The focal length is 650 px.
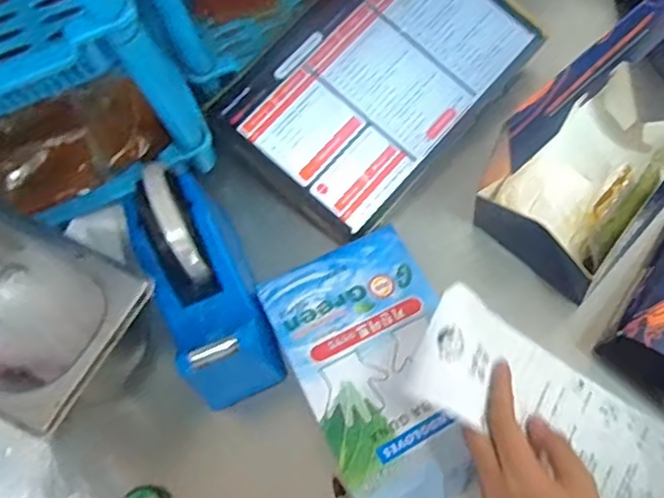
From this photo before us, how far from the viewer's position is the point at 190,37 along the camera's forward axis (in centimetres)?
51.2

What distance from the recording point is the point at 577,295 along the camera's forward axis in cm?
47.5

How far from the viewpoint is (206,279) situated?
0.470m

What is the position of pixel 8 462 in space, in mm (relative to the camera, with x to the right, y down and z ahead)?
(-212, 145, 474)

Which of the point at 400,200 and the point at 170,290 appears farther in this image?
the point at 400,200

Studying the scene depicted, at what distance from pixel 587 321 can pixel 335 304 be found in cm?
19.2

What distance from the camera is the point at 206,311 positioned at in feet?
1.541

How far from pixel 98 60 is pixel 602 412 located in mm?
393

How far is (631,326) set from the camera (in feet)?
1.328

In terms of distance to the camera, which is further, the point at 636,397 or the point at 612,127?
the point at 612,127

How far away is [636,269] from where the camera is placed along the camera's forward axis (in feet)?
1.542

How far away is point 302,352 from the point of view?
1.519ft

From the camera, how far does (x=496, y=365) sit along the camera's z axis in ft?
1.255

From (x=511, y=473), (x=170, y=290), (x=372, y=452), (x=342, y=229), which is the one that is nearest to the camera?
(x=511, y=473)

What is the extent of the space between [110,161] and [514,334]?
1.190 feet

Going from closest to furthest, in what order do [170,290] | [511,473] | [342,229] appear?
[511,473], [170,290], [342,229]

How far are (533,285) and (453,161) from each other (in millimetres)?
122

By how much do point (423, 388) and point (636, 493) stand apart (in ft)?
0.519

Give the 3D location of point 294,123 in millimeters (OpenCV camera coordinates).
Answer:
(-27, -102, 537)

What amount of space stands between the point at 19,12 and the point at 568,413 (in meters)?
0.455

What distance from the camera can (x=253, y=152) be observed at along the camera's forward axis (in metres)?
0.533

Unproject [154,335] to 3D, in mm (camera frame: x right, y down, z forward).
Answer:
(-132, 67, 525)

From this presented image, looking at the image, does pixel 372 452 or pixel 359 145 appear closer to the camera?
pixel 372 452
